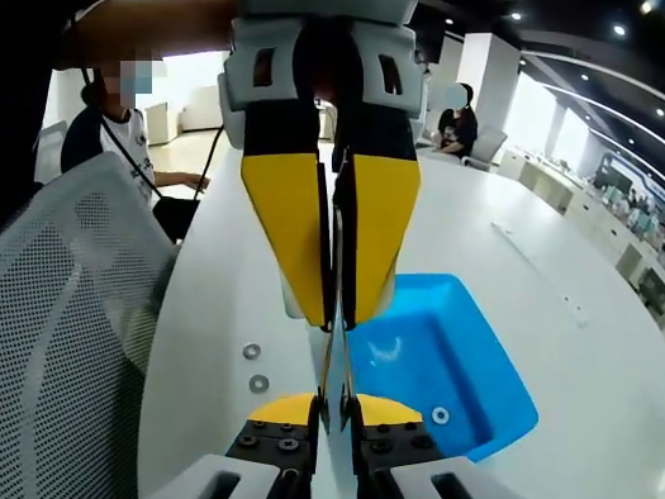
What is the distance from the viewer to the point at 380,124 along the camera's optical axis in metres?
0.078

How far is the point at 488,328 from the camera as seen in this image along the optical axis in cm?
19.3

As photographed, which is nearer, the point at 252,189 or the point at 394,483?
the point at 394,483

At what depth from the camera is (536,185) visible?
239.3 cm

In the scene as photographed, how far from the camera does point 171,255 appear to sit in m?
0.291

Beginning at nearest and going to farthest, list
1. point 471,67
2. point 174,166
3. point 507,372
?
point 507,372, point 174,166, point 471,67

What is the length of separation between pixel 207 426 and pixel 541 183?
3.442m

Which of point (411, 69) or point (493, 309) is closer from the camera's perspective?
point (411, 69)

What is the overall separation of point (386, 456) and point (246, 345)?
0.589 feet

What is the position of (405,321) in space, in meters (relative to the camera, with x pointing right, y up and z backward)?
(0.073, -0.071, -0.253)

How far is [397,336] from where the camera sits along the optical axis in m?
0.238

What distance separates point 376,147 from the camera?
0.075 m

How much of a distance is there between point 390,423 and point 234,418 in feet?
0.454

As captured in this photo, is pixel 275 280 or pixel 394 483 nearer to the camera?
pixel 394 483

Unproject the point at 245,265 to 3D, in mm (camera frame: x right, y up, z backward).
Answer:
(-100, -17, -296)

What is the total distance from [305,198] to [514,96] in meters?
4.907

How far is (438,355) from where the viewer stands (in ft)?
0.735

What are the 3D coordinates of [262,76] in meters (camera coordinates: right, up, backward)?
(-0.025, 0.062, -0.079)

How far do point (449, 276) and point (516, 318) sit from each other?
14.2cm

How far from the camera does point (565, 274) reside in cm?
40.0

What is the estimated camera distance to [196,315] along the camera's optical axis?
227 millimetres

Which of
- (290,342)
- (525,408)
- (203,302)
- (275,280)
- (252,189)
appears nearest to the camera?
(252,189)

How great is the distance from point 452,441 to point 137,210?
1.252ft
